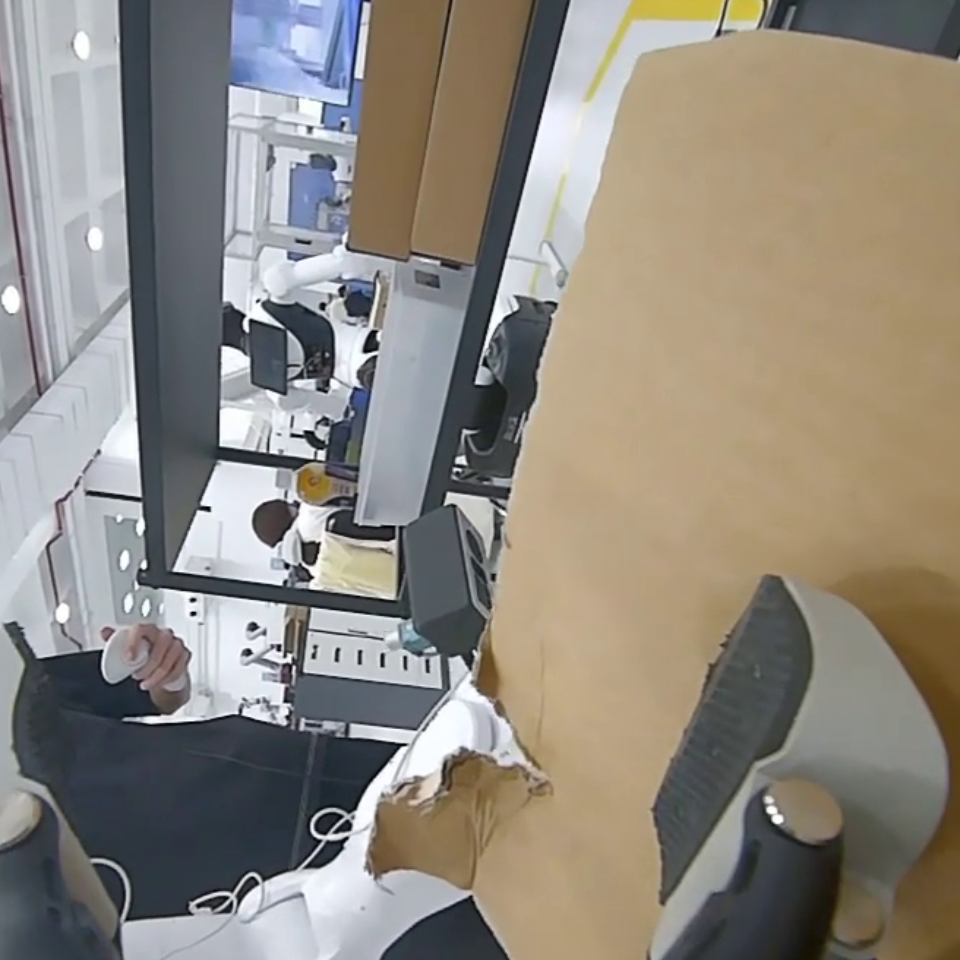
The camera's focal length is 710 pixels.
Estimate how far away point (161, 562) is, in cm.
81.6
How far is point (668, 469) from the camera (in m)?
0.140
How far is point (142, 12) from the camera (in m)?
0.517
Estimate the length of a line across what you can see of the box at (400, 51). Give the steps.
True size ≈ 6.2 cm
Endpoints: (366, 47), (441, 56)
Size in the image = √((441 - 366)² + (56 - 47)²) = 76 px
